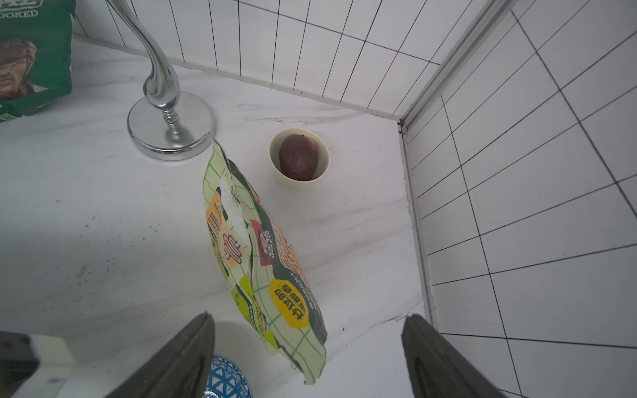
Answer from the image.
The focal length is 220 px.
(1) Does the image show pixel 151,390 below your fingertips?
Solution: yes
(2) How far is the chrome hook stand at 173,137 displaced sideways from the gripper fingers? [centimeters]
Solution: 25.4 cm to the left
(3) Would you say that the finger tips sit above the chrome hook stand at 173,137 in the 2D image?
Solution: no
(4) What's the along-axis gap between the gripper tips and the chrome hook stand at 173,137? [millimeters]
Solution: 348 mm
